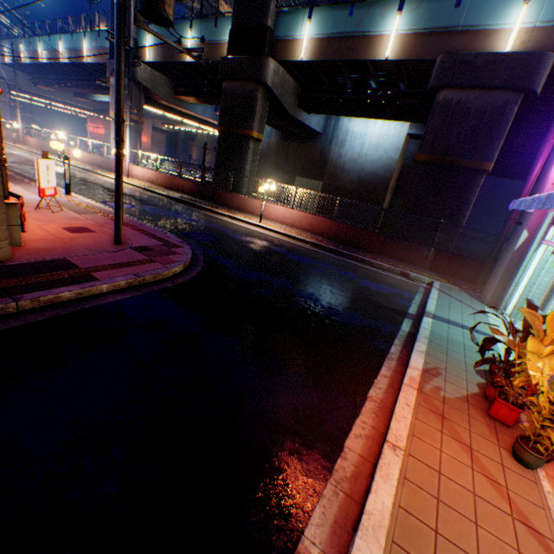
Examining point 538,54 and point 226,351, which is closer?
point 226,351

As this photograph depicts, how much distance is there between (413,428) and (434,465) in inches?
18.9

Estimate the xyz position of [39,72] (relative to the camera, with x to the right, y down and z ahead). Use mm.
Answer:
(-32919, -28362, 38375)

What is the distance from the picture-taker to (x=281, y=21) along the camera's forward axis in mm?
16812

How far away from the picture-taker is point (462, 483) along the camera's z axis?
3.01m

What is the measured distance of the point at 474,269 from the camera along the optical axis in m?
12.2

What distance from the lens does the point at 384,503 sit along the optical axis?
8.69 ft

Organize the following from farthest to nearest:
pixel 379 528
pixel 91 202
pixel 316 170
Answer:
pixel 316 170 > pixel 91 202 > pixel 379 528

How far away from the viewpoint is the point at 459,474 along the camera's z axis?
311 centimetres

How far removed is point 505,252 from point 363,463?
33.0ft

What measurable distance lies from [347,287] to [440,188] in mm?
8744

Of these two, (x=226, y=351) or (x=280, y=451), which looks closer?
(x=280, y=451)

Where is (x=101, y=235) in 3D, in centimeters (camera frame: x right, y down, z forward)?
(-527, -126, 832)

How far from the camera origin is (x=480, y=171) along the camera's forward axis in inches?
499

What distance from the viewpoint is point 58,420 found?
2982mm

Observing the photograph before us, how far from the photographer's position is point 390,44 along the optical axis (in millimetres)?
14117

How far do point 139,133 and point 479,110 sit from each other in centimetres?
2635

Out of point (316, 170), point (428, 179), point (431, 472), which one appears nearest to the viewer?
point (431, 472)

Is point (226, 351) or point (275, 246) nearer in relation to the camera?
point (226, 351)

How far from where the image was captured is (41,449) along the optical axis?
8.79 feet

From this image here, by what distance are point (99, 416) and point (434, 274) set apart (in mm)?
13113

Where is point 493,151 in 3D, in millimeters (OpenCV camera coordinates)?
(9657, -5570, 12336)

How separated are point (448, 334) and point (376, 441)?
4247mm
